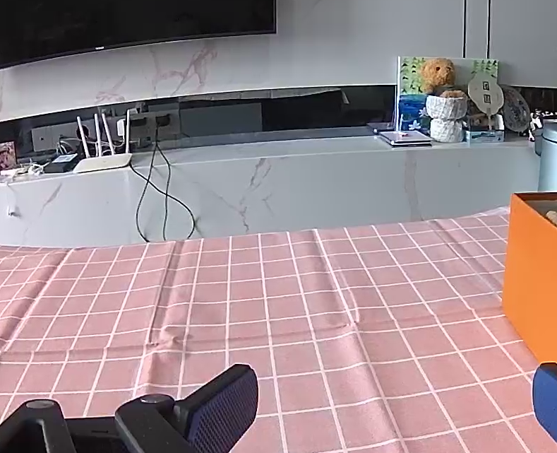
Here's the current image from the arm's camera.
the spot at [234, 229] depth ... 170 centimetres.
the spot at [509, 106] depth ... 180 centimetres.
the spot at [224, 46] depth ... 176 centimetres.
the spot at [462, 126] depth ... 173 centimetres.
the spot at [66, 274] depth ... 62 centimetres.
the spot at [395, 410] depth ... 35 centimetres.
